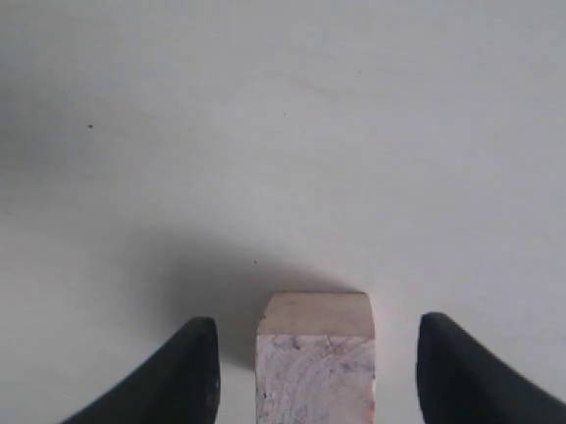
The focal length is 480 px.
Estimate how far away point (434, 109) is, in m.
0.179
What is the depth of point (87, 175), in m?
0.191
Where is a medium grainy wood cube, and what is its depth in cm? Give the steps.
Pixel: (315, 360)
Edge pixels: (256, 370), (374, 370)
Size in pixels = 374 - 256 = 118 px
True size ≈ 3.8 cm
Distance from the camera = focal length × true size / size in pixels = 480 × 3.8 / 118 = 15.5 cm
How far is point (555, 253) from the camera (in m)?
0.186
